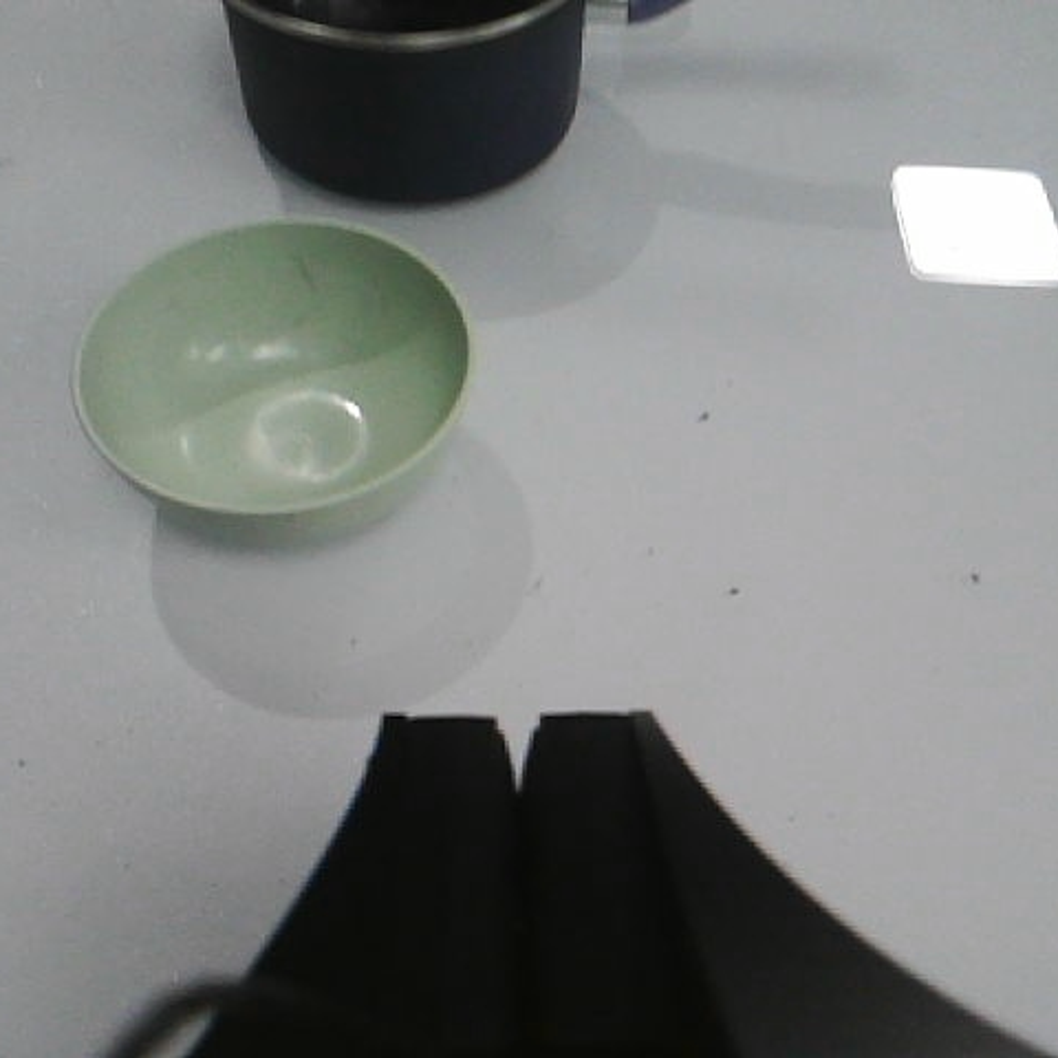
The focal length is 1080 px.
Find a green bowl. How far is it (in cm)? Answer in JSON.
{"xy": [276, 369], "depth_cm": 44.5}
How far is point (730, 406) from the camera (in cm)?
43.5
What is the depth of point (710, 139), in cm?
52.8
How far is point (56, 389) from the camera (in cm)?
43.5
